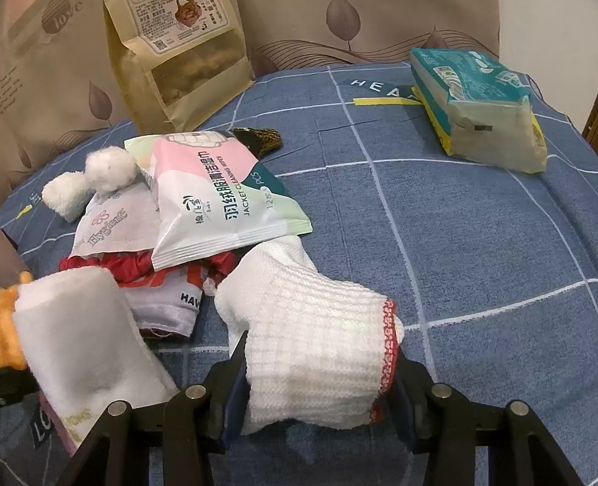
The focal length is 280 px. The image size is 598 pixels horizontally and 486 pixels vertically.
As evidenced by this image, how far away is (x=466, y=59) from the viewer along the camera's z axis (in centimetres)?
20.1

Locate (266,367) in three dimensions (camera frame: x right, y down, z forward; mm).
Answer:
(-11, 40, 83)

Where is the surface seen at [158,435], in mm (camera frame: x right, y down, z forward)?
(-43, 55, 60)

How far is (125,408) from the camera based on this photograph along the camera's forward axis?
61mm

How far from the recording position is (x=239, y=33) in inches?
11.95

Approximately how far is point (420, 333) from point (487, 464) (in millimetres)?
74

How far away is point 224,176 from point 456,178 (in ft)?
0.531

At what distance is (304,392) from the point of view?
0.257ft

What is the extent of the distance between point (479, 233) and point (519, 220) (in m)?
0.041

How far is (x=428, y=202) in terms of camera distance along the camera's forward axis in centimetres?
16.9

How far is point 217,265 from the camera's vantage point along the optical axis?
141 millimetres

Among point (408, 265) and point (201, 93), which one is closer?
point (408, 265)

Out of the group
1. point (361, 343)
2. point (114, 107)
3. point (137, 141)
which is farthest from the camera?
point (114, 107)

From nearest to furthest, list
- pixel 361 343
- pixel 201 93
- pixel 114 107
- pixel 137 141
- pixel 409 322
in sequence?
pixel 361 343 → pixel 409 322 → pixel 137 141 → pixel 201 93 → pixel 114 107

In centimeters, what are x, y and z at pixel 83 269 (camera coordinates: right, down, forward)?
(-8.4, 0.8, 8.3)

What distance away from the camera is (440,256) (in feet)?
0.464

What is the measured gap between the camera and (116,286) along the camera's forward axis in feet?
0.311

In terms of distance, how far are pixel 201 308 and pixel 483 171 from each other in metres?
0.225

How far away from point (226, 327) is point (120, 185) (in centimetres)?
12.6

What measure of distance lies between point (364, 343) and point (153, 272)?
0.120m

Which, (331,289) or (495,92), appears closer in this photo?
(331,289)

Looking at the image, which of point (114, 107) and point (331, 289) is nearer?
point (331, 289)

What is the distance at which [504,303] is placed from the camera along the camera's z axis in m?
0.114
